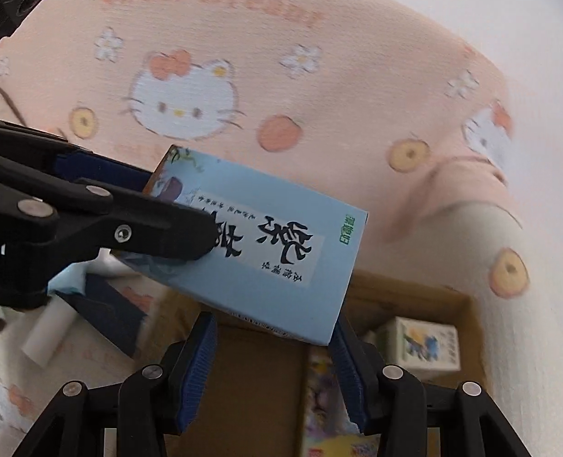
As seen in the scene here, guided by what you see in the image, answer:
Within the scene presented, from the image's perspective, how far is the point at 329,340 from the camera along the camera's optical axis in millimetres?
98

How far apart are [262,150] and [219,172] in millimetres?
419

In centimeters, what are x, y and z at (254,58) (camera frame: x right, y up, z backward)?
(-4.1, 27.8, -39.8)

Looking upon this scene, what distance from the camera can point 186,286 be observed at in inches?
3.94

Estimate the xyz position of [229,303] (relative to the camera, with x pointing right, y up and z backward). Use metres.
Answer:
(-0.019, -0.027, -0.100)

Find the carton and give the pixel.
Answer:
(404,301)

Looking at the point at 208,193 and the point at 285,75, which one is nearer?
the point at 208,193

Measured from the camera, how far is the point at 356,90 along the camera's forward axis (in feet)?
1.411

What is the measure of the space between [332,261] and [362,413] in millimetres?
59

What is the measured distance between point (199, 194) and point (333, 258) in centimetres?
5.9

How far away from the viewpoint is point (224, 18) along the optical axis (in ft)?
1.120

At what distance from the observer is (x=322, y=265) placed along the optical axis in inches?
4.21

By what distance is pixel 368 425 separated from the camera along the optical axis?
2.35 inches

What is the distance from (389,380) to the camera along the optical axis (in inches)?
2.71

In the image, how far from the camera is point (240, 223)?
10.9 cm

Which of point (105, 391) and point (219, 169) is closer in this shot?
point (105, 391)

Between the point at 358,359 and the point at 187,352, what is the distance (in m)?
0.056

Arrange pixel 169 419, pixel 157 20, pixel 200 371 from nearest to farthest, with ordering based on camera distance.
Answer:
pixel 169 419 → pixel 200 371 → pixel 157 20
